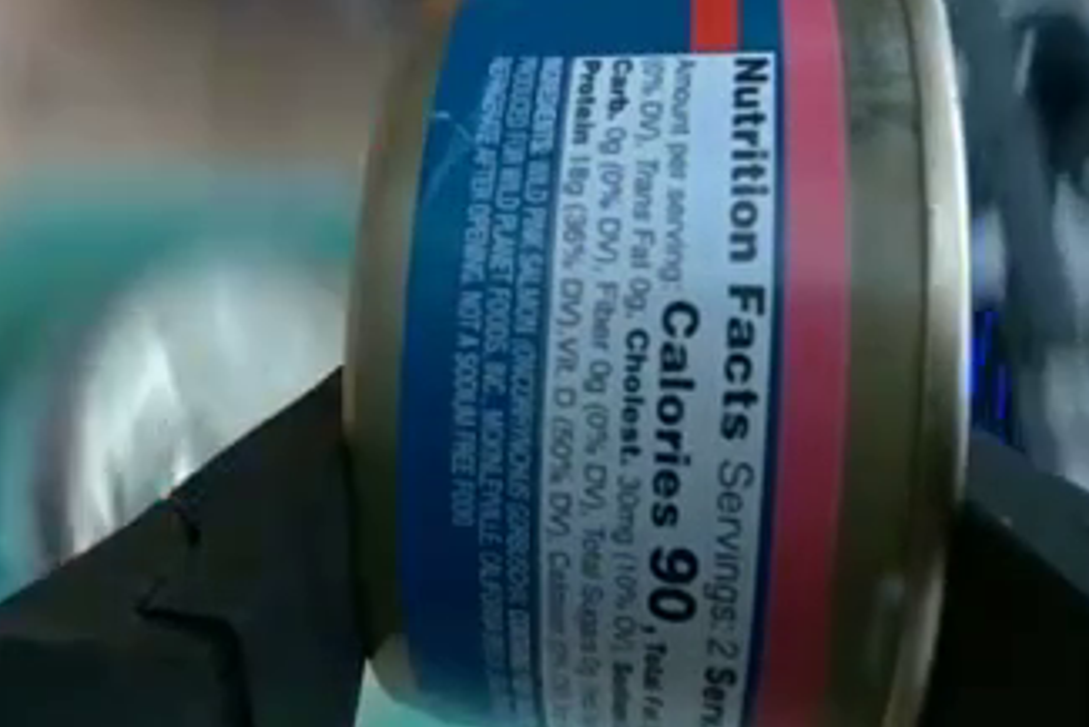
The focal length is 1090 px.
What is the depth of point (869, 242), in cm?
7.4
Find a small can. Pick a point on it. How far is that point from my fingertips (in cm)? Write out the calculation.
Where the fingertips would meet: at (586, 413), depth ~ 10.9 cm
Small can: at (658, 303), depth ~ 7.6 cm
Ahead = object depth - fingertip depth = 7.6 - 10.9 = -3.3 cm
Right of the fingertips ~ 0.2 cm
Down from the fingertips ~ -1.3 cm
Total distance = sqrt(ahead**2 + right**2 + down**2) = sqrt((-3.3)**2 + 0.2**2 + (-1.3)**2) = 3.6 cm
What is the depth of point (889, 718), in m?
0.082
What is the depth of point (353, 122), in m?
0.302
